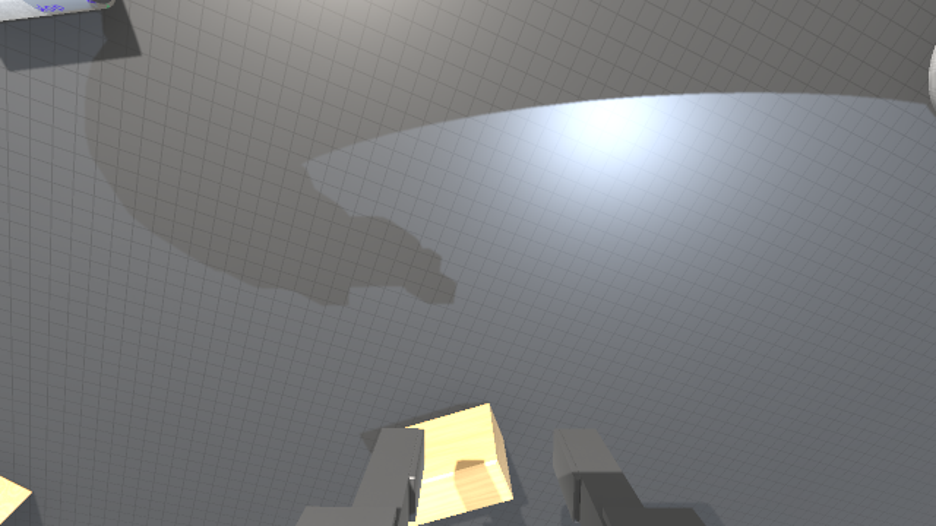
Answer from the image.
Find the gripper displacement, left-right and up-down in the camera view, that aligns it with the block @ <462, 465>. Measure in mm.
The offset is 10 mm to the left and 67 mm down.
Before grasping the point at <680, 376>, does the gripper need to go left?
Nope.
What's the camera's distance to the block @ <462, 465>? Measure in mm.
That's 257 mm.
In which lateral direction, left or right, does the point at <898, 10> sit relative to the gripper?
Easy: right.
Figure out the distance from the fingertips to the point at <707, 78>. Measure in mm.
About 213 mm.
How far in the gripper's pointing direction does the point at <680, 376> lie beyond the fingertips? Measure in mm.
140 mm in the pointing direction.
